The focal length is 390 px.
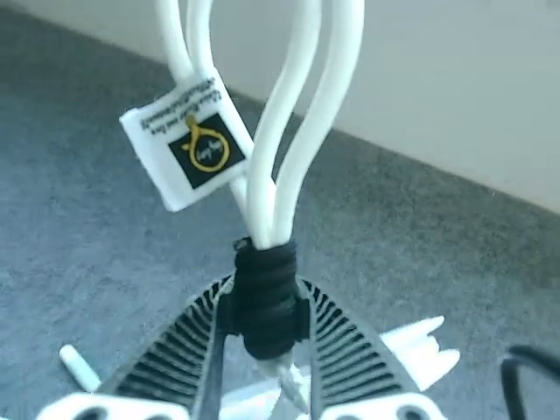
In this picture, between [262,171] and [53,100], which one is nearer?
[262,171]

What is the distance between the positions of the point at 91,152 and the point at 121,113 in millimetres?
64

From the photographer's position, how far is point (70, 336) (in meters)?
0.34

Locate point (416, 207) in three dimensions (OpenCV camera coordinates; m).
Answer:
(0.143, -0.003, 0.453)

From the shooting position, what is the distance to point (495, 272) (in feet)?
1.39

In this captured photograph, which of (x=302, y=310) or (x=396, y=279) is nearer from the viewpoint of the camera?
(x=302, y=310)

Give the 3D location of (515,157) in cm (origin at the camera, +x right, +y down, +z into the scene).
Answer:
(25.3, -5.9, 44.8)

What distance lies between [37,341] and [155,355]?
0.32 metres

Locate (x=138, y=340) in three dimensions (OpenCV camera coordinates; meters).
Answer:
(-0.134, 0.114, 0.346)

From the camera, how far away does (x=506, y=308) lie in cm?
40.3

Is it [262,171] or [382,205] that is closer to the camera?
[262,171]

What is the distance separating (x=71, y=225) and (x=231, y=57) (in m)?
0.26

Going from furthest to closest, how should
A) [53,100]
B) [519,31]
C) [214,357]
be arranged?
[53,100] > [519,31] > [214,357]

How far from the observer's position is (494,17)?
1.156 ft

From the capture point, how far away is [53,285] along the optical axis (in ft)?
1.19

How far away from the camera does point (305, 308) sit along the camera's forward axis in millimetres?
114

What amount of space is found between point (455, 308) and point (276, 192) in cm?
34.7

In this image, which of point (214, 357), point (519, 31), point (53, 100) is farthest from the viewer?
point (53, 100)

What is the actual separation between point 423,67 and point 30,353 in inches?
17.90

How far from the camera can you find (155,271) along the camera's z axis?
0.38 m

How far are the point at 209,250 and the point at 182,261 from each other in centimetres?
2.8

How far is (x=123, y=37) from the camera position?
0.51 metres

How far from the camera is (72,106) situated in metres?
0.47
